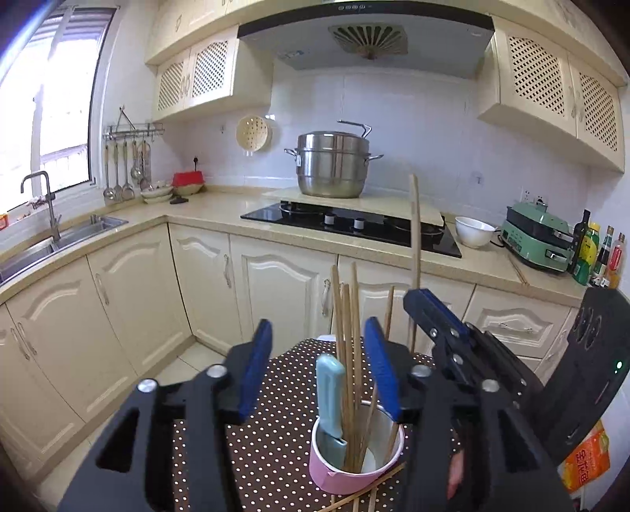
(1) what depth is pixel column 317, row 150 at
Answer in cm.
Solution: 76.9
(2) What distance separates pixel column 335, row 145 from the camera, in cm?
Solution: 75.1
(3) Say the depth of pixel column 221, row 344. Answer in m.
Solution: 1.125
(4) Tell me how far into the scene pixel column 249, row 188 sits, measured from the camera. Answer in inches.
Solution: 51.8
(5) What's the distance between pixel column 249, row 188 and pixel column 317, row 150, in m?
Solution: 0.674
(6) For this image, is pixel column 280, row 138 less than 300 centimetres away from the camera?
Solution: yes
